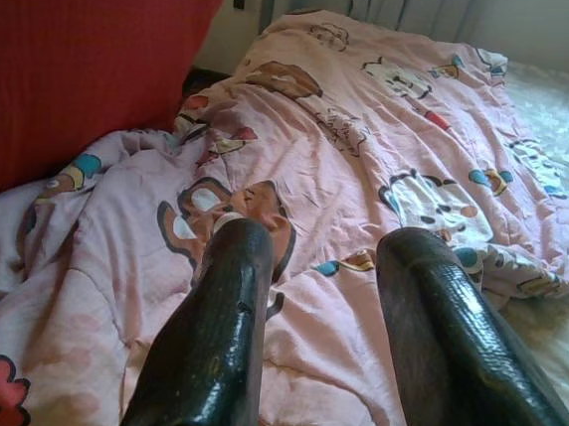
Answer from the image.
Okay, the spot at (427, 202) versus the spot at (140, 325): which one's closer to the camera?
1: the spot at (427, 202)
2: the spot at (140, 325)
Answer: 2: the spot at (140, 325)
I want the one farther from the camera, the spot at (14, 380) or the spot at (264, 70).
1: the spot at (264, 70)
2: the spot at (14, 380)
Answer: 1: the spot at (264, 70)
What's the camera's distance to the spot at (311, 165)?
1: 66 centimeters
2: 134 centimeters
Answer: 1: 66 centimeters
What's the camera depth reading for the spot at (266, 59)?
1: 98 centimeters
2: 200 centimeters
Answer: 1: 98 centimeters
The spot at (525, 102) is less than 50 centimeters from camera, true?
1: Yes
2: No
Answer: 2: No
